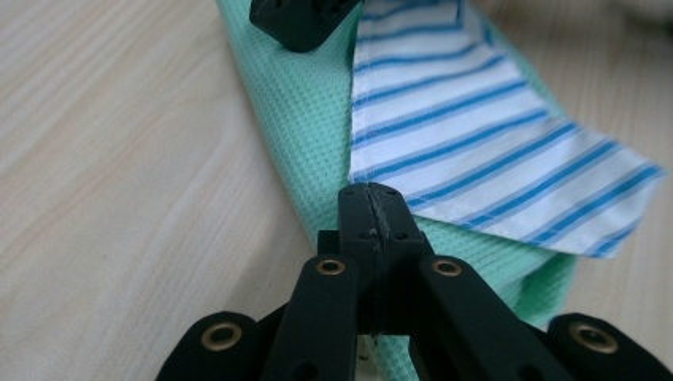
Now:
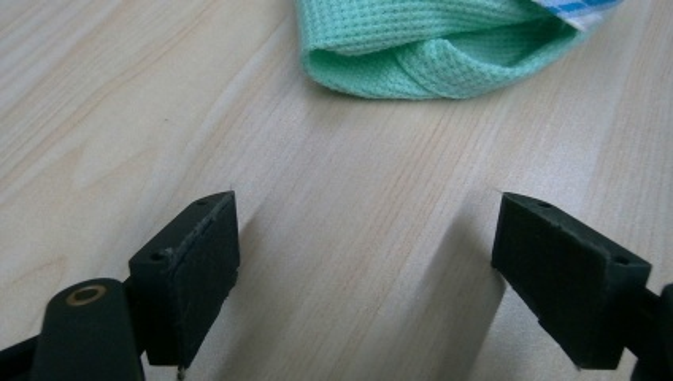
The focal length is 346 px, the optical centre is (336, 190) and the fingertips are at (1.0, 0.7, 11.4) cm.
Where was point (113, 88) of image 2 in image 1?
[45, 225]
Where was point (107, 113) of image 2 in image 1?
[39, 254]
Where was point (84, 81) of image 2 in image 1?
[12, 219]
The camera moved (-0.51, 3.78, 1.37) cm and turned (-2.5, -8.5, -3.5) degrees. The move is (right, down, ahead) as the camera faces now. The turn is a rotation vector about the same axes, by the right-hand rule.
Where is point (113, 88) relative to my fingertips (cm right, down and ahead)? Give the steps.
Match in image 1: (45, 225)
Lens distortion: small
With the camera's turn undone = (45, 225) rotated by (2.5, 8.5, 3.5) degrees = (123, 193)
Parallax in y = 193 − 88 = 105 px
Pixels from centre = 193 − 190 = 3 px
Depth = (focal length × move down − pixels from centre × move ahead) / parallax = (346 × 3.78 − 3 × 1.37) / 105 = (1307.88 − 4.11) / 105 = 1303.77 / 105 = 12.4 cm
Right of the camera ≈ -8.1 cm
Down from the camera ≈ -3.8 cm
Offset = (right, down, depth) − fingertips = (-8.1, -3.8, 12.4) − (1.0, 0.7, 11.4) = (-9.1, -4.5, 1.0) cm
Between the fingers? no
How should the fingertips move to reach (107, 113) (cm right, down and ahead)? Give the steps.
Match in image 1: (39, 254)
Lens distortion: small
With the camera's turn undone = (39, 254) rotated by (2.5, 8.5, 3.5) degrees = (117, 218)
Parallax in y = 218 − 113 = 105 px
Pixels from centre = 218 − 190 = 28 px
Depth = (focal length × move down − pixels from centre × move ahead) / parallax = (346 × 3.78 − 28 × 1.37) / 105 = (1307.88 − 38.36) / 105 = 1269.52 / 105 = 12.1 cm
Right of the camera = (x − centre x) × depth / focal length = (107 − 336) × 12.1 / 346 = -8.0 cm
Down from the camera = (y − centre y) × depth / focal length = (113 − 190) × 12.1 / 346 = -2.7 cm
Offset = (right, down, depth) − fingertips = (-8.0, -2.7, 12.1) − (1.0, 0.7, 11.4) = (-9.0, -3.4, 0.7) cm
Between the fingers? no
